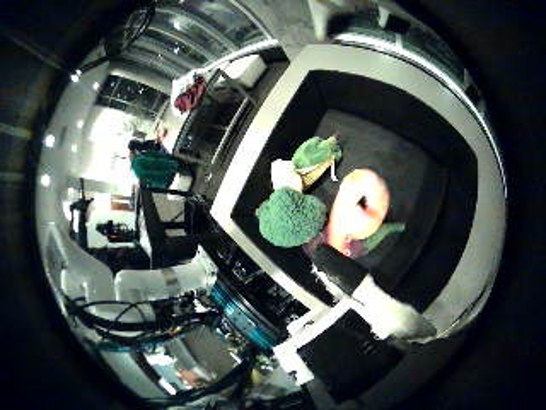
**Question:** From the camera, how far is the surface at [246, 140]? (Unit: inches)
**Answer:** 17.7 in

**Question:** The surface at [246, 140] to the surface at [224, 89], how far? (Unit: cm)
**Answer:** 250.7 cm

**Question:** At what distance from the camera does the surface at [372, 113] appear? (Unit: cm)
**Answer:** 20.9 cm

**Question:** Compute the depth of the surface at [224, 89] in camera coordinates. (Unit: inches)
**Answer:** 73.1 in

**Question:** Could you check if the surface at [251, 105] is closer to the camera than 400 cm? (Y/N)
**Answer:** Y

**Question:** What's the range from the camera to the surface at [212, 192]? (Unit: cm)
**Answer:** 161.7 cm

